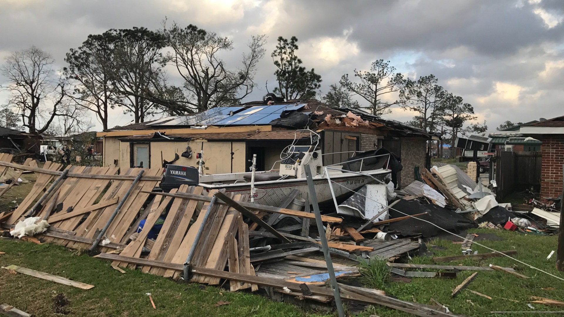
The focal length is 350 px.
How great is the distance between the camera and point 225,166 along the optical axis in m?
11.2

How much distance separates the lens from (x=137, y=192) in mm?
6270

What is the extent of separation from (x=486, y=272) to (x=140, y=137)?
467 inches

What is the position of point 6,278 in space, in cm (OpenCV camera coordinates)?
(-371, 161, 476)

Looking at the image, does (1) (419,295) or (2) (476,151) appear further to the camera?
(2) (476,151)

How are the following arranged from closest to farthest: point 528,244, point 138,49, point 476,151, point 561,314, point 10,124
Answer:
point 561,314, point 528,244, point 476,151, point 138,49, point 10,124

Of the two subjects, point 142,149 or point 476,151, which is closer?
point 142,149

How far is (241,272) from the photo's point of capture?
4652 millimetres

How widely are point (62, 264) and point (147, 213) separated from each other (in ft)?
4.54

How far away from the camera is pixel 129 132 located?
14.7 m

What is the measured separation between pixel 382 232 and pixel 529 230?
3661mm

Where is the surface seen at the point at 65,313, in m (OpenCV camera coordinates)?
(-2.34, 1.67, 3.82)

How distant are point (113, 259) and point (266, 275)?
2367 millimetres

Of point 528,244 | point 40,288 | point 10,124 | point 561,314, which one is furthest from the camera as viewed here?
point 10,124

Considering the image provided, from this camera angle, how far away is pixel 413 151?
50.7 ft

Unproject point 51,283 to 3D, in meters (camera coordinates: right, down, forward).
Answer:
(-2.98, 1.62, 4.57)

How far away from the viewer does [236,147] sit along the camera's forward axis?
10.9m

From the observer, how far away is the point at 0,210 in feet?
30.5

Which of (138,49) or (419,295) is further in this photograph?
(138,49)

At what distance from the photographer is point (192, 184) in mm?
6527

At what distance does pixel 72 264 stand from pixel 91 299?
55.5 inches

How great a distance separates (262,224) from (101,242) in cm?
277

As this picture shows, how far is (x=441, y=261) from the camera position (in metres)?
5.49
